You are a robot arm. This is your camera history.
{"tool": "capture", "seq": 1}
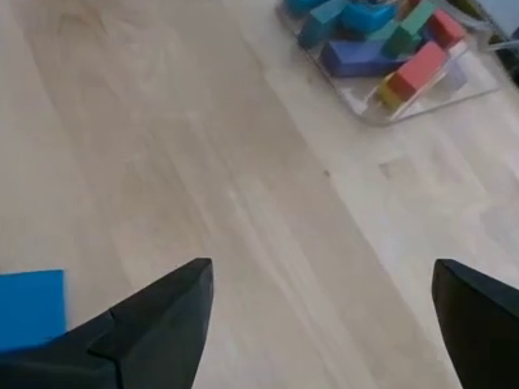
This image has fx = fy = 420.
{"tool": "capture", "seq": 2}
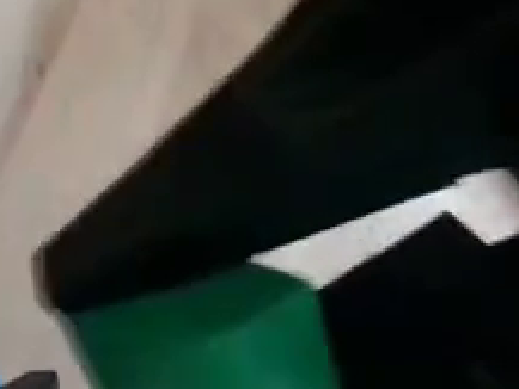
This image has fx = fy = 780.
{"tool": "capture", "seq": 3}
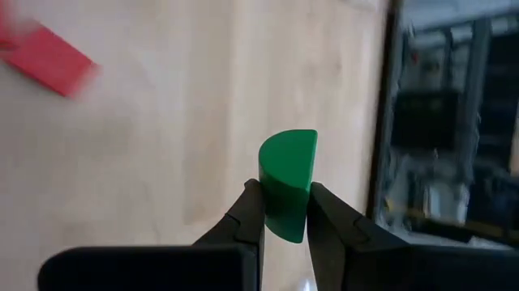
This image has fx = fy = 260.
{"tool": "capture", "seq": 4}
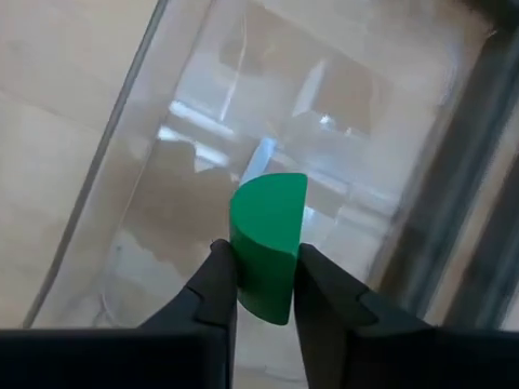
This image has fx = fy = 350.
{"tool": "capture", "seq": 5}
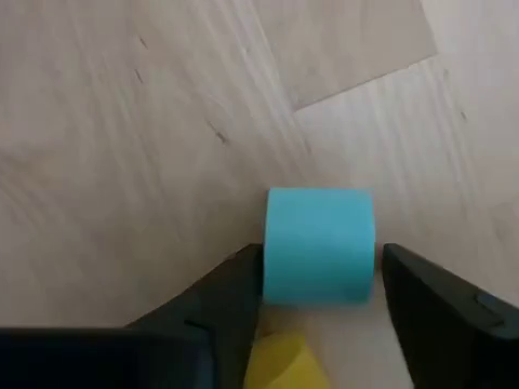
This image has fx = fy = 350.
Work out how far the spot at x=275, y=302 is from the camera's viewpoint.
Roughly 9.6 cm
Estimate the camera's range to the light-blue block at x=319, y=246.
Roughly 9.0 cm
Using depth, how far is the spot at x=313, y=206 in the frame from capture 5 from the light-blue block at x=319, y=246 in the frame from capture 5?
Roughly 1.1 cm
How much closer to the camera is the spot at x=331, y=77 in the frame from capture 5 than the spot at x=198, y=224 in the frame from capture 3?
15.6 cm
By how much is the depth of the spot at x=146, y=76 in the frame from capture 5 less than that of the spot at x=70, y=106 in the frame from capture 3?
7.6 cm
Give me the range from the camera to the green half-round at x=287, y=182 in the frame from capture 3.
Roughly 9.6 cm
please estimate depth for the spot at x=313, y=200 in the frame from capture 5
Roughly 9.5 cm
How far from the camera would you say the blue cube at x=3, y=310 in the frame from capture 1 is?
Roughly 16.1 cm
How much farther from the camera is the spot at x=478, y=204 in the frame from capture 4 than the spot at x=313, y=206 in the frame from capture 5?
13.5 cm
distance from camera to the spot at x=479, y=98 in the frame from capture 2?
Roughly 8.9 cm
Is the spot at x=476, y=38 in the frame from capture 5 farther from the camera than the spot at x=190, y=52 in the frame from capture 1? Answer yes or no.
No
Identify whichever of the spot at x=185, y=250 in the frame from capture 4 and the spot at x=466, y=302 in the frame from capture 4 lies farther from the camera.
The spot at x=466, y=302 in the frame from capture 4
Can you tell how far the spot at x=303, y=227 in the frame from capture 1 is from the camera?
Roughly 24.9 cm
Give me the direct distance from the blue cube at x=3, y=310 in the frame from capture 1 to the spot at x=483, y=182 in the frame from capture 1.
Roughly 32.9 cm
